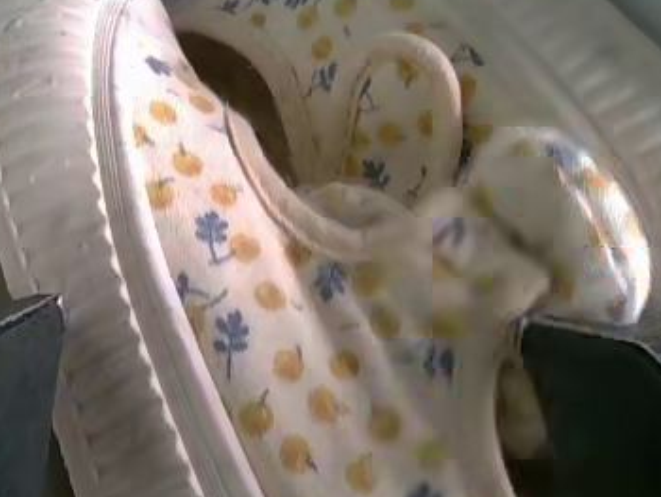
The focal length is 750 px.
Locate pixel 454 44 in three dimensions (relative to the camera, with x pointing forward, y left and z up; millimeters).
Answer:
(135, -21, 35)

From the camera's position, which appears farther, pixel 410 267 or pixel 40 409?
pixel 410 267

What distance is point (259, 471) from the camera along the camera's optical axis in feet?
0.31

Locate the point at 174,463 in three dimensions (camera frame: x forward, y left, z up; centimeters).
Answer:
(9.4, 2.0, -2.8)

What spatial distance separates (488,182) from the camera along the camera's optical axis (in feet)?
0.37

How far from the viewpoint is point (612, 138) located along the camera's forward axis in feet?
0.39

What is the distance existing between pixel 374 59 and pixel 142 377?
72 mm

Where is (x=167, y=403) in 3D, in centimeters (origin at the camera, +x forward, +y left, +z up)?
(9.6, 2.2, -2.0)

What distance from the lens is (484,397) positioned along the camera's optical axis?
0.10 metres

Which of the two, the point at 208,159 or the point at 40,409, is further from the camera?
the point at 208,159

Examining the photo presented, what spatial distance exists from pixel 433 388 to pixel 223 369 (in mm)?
30

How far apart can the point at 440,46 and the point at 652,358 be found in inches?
2.90

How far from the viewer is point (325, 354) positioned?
10.7cm

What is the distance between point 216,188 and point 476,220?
0.04 m

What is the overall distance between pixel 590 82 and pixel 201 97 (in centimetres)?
6.3

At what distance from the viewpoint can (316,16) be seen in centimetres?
14.8

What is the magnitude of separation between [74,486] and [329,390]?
0.04m

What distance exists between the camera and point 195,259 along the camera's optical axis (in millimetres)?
106

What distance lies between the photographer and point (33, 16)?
11.8 centimetres

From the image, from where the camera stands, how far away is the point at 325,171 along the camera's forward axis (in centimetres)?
14.2
